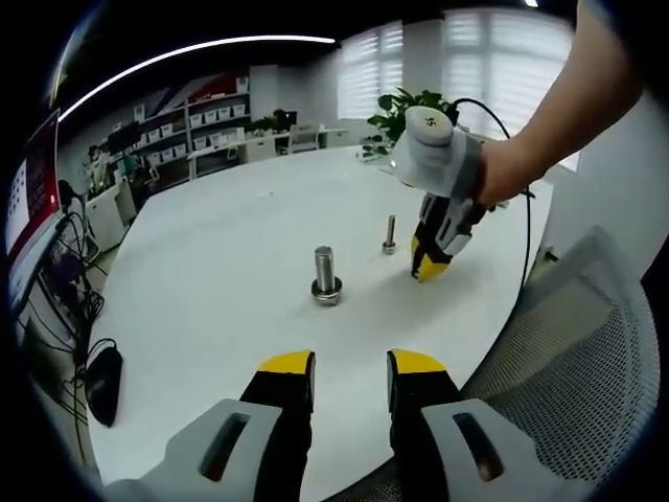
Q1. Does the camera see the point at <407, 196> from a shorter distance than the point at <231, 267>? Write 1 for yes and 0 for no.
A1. 0

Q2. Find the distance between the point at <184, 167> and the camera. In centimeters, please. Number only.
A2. 376.4

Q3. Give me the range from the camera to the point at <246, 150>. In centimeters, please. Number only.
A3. 254.1

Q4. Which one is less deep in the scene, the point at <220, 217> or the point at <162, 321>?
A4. point at <162, 321>

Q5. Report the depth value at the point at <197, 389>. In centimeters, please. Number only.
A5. 15.1

